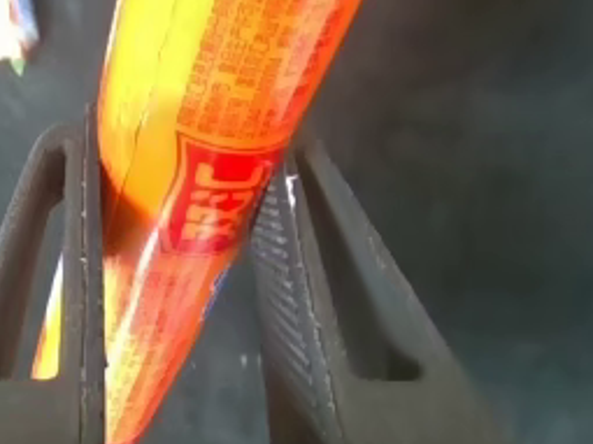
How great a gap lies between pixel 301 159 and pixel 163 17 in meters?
0.032

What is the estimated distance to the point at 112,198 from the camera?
0.112m

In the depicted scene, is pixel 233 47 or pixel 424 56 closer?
pixel 233 47

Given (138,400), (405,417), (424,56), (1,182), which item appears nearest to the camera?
(405,417)

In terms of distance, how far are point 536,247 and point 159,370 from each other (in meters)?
0.152

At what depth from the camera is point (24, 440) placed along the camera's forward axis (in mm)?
73

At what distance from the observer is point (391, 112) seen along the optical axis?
236mm

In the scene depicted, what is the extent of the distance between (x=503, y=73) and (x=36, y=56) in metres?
0.138

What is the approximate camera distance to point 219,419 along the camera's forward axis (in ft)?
1.029

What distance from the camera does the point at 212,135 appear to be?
0.322ft

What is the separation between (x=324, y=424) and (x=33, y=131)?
192mm

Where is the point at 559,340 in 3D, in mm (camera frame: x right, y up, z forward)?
(84, -39, 279)

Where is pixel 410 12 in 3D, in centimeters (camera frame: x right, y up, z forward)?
(3.0, 5.8, 21.9)

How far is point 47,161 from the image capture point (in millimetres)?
111

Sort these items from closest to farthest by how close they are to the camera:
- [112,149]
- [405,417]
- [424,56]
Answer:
[405,417] → [112,149] → [424,56]

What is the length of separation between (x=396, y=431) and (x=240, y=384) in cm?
22.8

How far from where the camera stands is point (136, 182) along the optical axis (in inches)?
4.23

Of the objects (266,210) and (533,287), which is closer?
(266,210)

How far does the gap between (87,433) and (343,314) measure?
37mm

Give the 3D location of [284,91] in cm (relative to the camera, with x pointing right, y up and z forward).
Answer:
(-0.2, 1.6, 9.5)

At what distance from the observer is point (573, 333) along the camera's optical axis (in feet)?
0.911

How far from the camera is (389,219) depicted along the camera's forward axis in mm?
258

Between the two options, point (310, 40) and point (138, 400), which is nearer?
point (310, 40)
